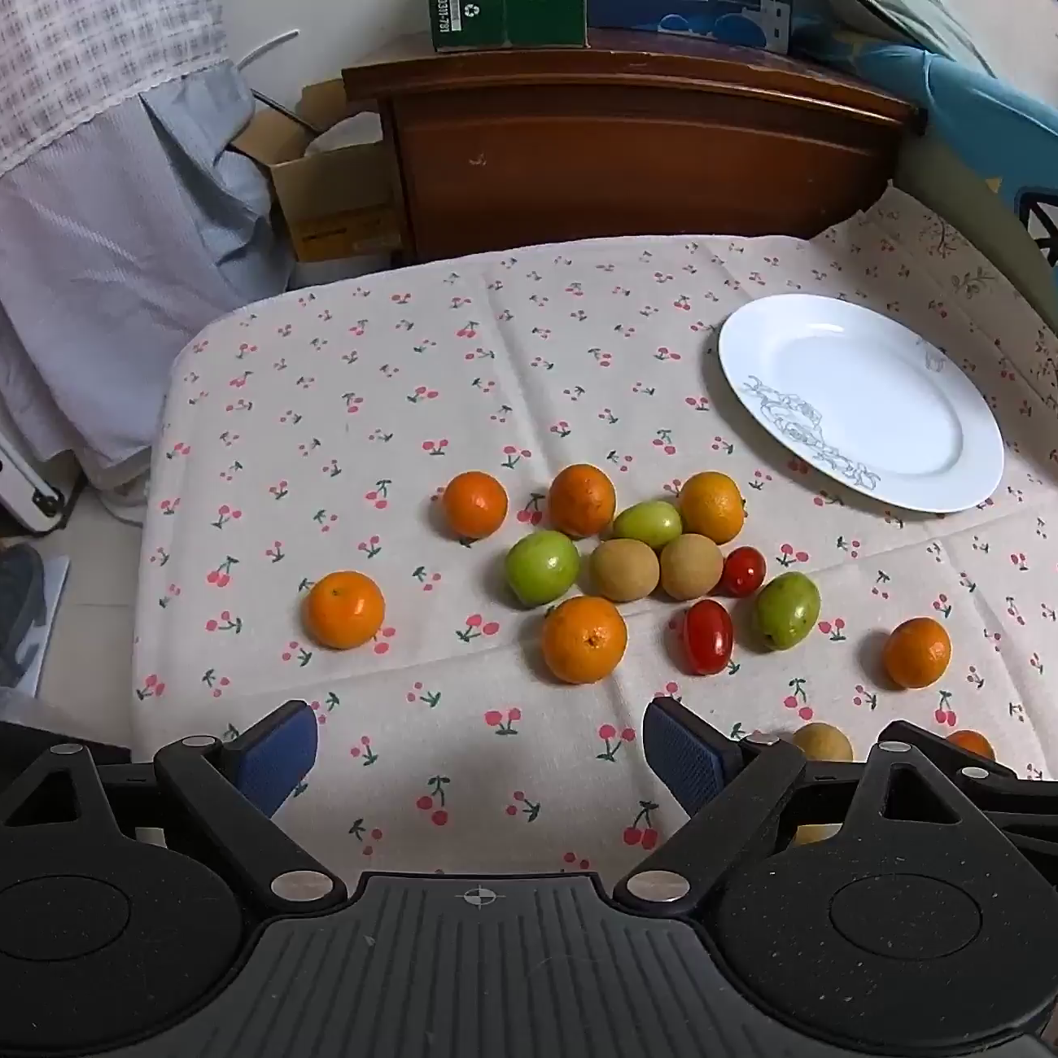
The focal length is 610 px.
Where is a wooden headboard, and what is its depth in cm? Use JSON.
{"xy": [631, 133], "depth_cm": 38.9}
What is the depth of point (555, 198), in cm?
44.3
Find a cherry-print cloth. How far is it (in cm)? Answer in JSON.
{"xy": [324, 413], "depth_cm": 34.3}
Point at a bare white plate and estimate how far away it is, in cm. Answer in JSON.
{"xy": [844, 383], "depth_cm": 32.8}
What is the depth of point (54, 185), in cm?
38.7
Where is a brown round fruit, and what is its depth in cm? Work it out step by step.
Pixel: (690, 560)
Edge pixels: (691, 534), (691, 599)
Span in pixels = 599 - 534 = 65 px
True span: about 2.7 cm
Distance from the camera = focal length * true span / span in pixels = 610 * 2.7 / 65 = 25.3 cm
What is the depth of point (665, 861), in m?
0.064
